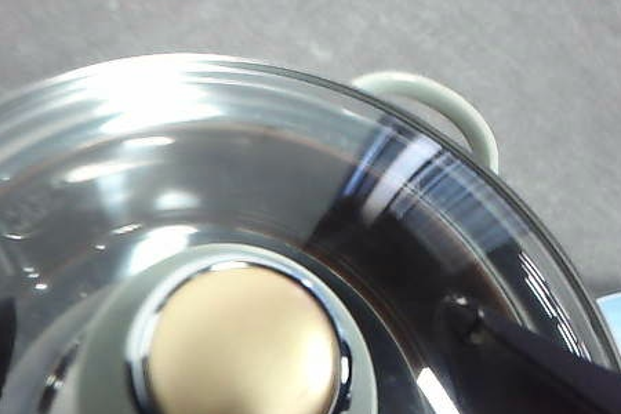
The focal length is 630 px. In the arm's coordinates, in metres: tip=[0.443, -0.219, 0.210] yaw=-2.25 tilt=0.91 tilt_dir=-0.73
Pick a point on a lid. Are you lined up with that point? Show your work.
Lid: pixel (111, 174)
Going straight down, the gripper lands at: (228, 315)
Offset right in the image ≈ -0.039 m
Offset up in the image ≈ 0.077 m
Image right, in the arm's axes = (cos(yaw), sin(yaw)) = (cos(-2.25), sin(-2.25)) = (-0.628, -0.778)
Image up, in the arm's axes = (-sin(yaw), cos(yaw)) = (0.778, -0.628)
Move = offset right · image right + offset up · image up = -0.039 · (-0.628, -0.778) + 0.077 · (0.778, -0.628) = (0.084, -0.018) m
Target = tip + move = (0.443, -0.219) + (0.084, -0.018) = (0.527, -0.237) m
Length of the move = √(0.084² + (-0.018)²) = 0.086 m
Lined up (within 0.02 m)? 0.086 ≥ 0.02, so no
